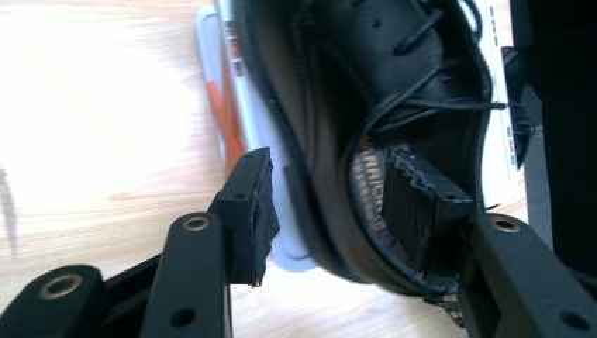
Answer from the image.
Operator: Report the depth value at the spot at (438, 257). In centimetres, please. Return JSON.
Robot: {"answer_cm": 8.0}
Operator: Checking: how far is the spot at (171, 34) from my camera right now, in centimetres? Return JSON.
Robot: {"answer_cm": 33.9}
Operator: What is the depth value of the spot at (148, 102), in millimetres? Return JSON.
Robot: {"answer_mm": 334}
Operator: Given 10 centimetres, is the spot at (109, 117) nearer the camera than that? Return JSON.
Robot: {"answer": false}
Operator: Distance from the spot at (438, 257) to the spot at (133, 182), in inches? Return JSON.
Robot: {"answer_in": 13.1}
